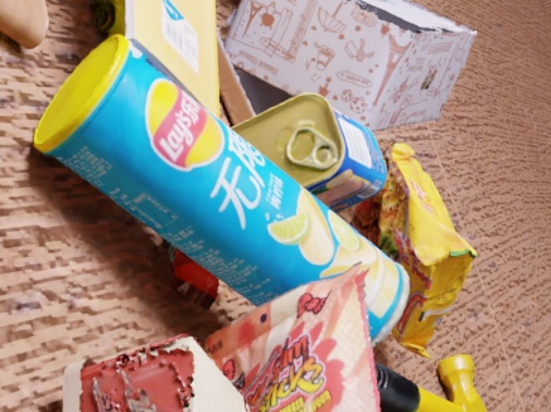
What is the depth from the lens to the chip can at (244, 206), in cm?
61.7
